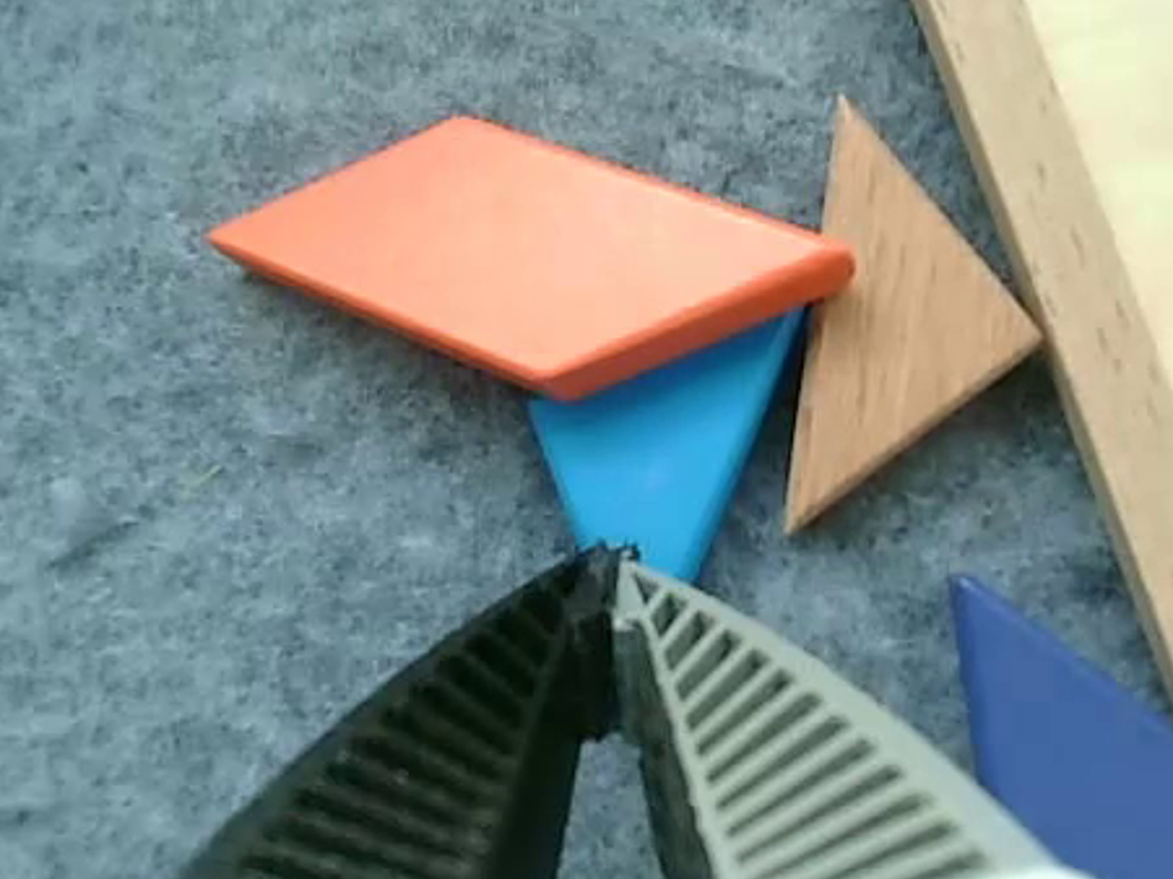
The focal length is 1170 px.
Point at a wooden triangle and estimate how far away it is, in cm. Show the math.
Location: (924, 326)
Opposite edges: (815, 314), (1037, 343)
Apparent size = √((1037 − 815)² + (343 − 314)²) = 224 px
Real size ≈ 2.2 cm
Distance = focal length × real size ÷ apparent size = 1170 × 2.2 ÷ 224 = 11.5 cm
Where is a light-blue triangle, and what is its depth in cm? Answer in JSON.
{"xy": [646, 456], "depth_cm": 12.3}
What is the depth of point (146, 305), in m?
0.144
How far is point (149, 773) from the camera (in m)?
0.139
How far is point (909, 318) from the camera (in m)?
0.120
